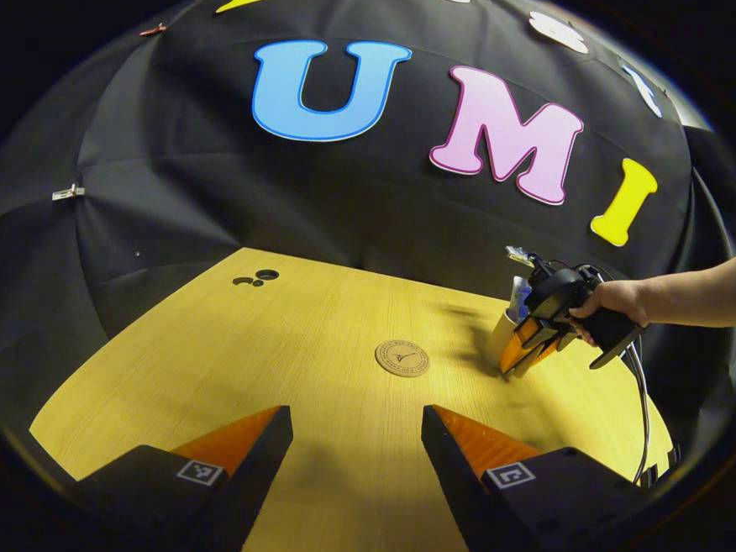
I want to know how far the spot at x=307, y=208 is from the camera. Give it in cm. 57.9 centimetres
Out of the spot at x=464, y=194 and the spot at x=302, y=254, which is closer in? the spot at x=464, y=194
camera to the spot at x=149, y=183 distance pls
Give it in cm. 45.0 centimetres
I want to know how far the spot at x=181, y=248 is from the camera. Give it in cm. 55.7 centimetres
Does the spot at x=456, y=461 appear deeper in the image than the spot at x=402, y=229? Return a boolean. false
